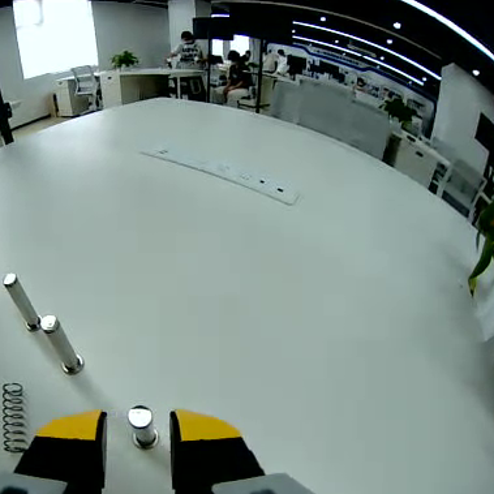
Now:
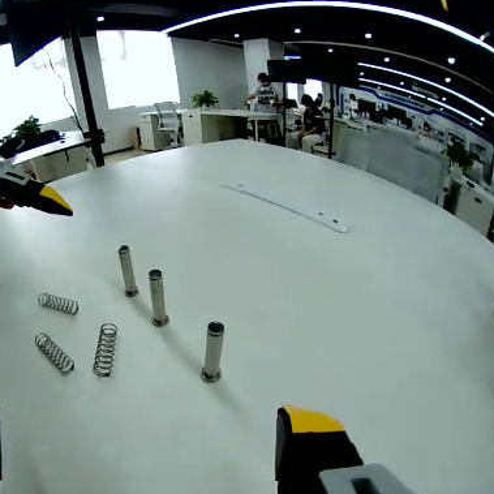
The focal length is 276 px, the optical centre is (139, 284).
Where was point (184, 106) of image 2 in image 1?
[102, 68]
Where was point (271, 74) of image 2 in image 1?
[196, 32]
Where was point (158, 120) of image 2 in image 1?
[75, 85]
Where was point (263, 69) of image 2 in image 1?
[188, 28]
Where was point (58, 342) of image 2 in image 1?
out of view
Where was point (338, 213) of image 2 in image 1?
[282, 179]
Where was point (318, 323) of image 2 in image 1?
[276, 341]
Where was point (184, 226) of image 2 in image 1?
[96, 214]
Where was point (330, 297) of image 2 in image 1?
[287, 300]
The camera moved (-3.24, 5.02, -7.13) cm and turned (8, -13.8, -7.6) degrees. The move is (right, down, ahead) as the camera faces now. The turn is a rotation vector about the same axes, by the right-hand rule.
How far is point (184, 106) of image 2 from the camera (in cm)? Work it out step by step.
Same point in image 1: (102, 68)
Lens distortion: too large to triangulate
Estimated depth: about 469.1 cm
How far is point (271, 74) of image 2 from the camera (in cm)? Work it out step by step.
Same point in image 1: (196, 32)
Lens distortion: too large to triangulate
Estimated depth: about 253.1 cm
